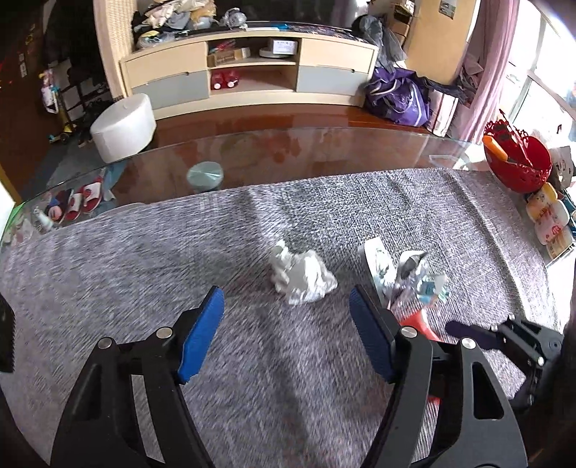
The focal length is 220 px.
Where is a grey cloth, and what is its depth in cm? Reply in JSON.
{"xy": [287, 389], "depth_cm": 12.6}
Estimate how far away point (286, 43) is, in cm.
88.3
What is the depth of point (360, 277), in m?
0.18
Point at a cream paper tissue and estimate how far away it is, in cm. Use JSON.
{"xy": [302, 277], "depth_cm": 13.6}
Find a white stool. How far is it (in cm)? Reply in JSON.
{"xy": [122, 130], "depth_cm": 65.6}
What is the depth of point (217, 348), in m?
0.14
